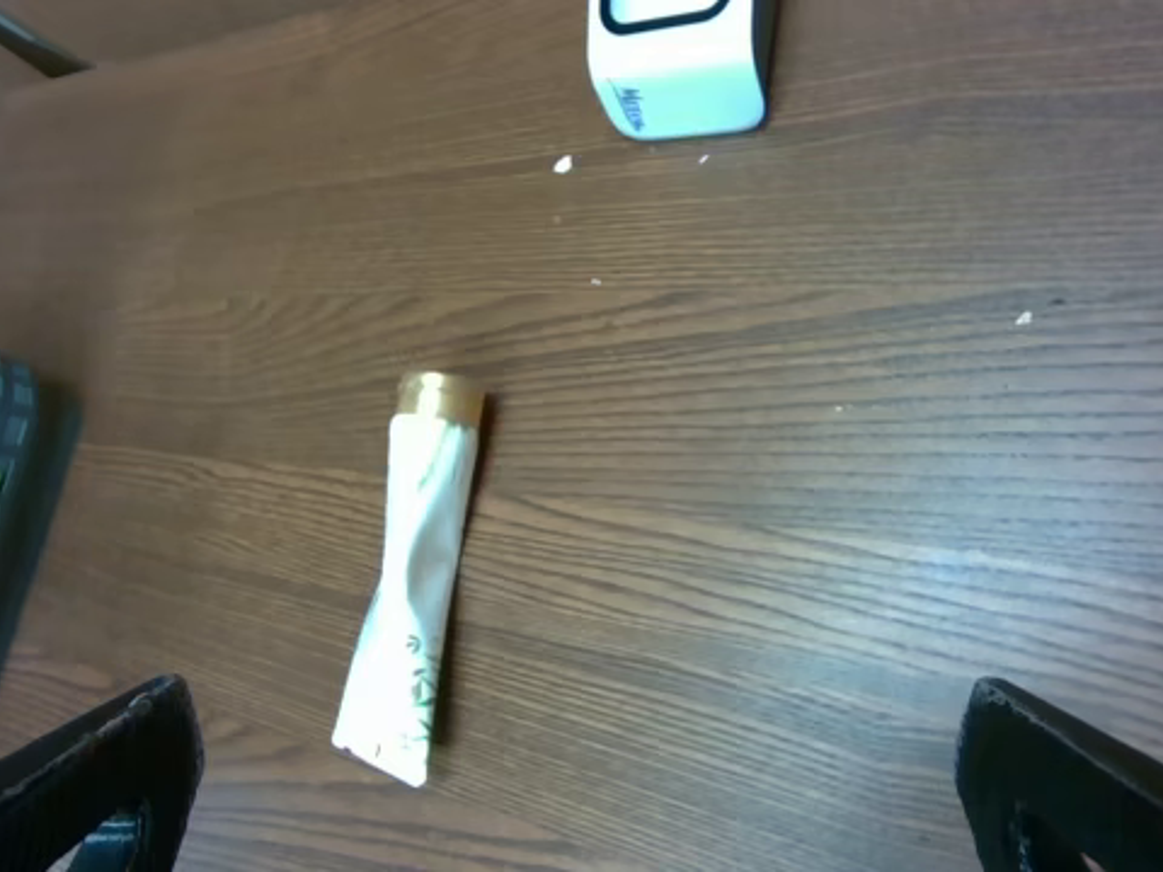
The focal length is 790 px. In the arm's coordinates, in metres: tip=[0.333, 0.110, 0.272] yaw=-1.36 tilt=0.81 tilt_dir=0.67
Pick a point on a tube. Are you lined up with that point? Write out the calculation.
Tube: at (432, 434)
Going straight down, the gripper lands at: (850, 674)
Offset right in the picture ~ -0.199 m
Offset up in the picture ~ 0.121 m
Picture right, in the arm's axes = (cos(yaw), sin(yaw)) = (cos(-1.36), sin(-1.36)) = (0.209, -0.978)
Picture up, in the arm's axes = (-sin(yaw), cos(yaw)) = (0.978, 0.209)
Move = offset right * picture right + offset up * picture up = -0.199 * (0.209, -0.978) + 0.121 * (0.978, 0.209) = (0.077, 0.220) m
Goal = tip + move = (0.333, 0.110) + (0.077, 0.220) = (0.410, 0.330) m
Distance to move = sqrt(0.077**2 + 0.220**2) = 0.233 m
Lined up (within 0.02 m)? 0.233 >= 0.02, so no
